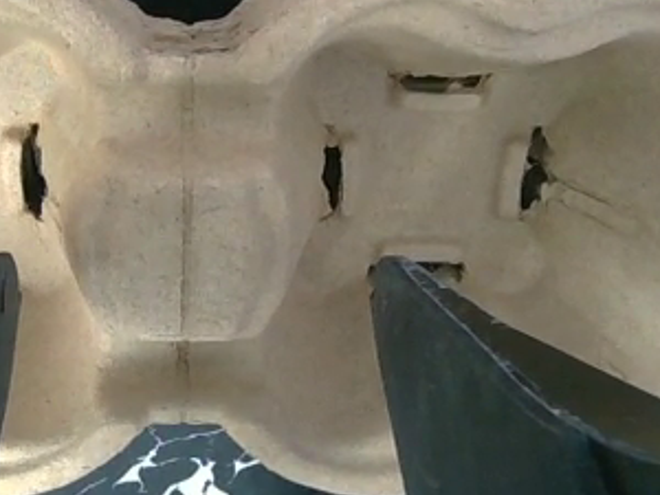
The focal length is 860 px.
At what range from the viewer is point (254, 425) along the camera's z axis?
165 mm

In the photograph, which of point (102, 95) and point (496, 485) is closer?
point (496, 485)

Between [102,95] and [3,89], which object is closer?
[102,95]

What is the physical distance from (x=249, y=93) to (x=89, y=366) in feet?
0.20

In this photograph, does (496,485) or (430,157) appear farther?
(430,157)

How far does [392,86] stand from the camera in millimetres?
180

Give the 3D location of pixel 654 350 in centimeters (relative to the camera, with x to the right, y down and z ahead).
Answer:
(6.2, 1.9, 18.1)

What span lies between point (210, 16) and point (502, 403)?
0.463 feet

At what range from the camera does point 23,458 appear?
0.16 metres

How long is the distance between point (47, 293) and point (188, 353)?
0.144ft

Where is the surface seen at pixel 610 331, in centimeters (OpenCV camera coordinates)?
(5.7, 1.6, 18.9)

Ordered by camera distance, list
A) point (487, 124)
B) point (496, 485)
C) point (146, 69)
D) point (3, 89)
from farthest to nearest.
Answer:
point (487, 124) → point (3, 89) → point (146, 69) → point (496, 485)

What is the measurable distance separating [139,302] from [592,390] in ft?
0.27

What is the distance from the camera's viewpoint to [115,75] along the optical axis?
13.3 cm

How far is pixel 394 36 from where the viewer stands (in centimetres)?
14.4

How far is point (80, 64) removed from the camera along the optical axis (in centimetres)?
13.3

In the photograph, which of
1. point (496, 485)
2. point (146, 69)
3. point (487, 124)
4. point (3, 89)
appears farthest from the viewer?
point (487, 124)

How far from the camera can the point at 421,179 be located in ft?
0.63

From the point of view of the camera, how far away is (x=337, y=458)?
17.2cm

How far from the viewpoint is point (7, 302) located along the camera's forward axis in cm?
13.6

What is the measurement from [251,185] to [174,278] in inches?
0.82

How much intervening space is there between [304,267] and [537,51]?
0.235 ft

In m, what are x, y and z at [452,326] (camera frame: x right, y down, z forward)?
(0.014, 0.009, 0.109)
